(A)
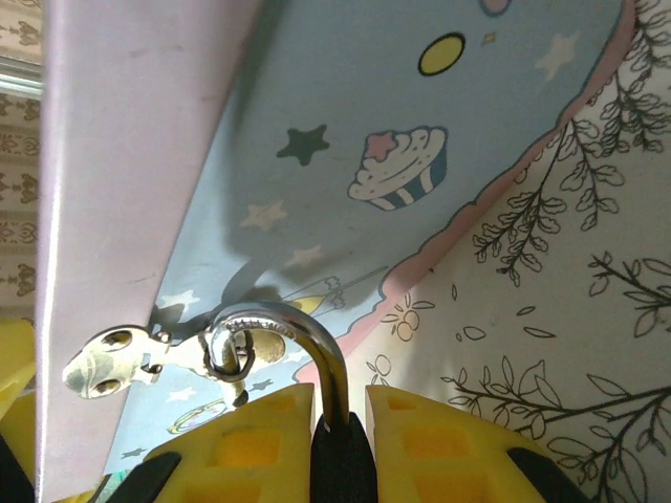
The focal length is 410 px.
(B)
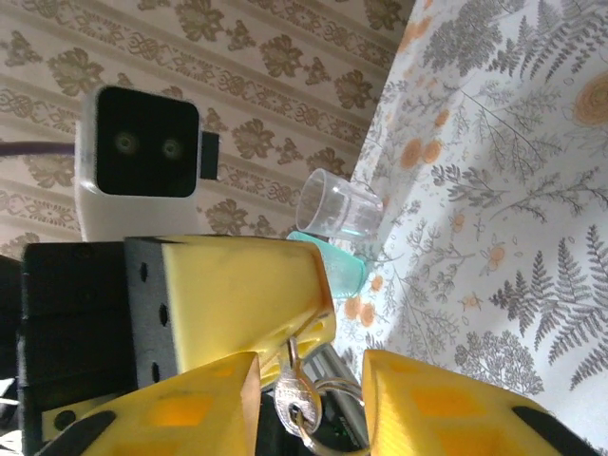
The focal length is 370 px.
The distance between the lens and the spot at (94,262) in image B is 12.8 centimeters.
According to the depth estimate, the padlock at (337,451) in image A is 7.8 centimeters from the camera.
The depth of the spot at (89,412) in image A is 8.6 centimeters.
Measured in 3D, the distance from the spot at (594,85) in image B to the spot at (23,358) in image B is 35.6 centimeters.
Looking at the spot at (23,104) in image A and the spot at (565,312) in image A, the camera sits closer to the spot at (565,312) in image A.
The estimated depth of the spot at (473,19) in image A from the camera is 5.1 centimeters.
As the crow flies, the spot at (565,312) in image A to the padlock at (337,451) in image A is 4.9 centimeters.
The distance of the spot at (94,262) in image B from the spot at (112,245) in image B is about 0.8 centimeters.
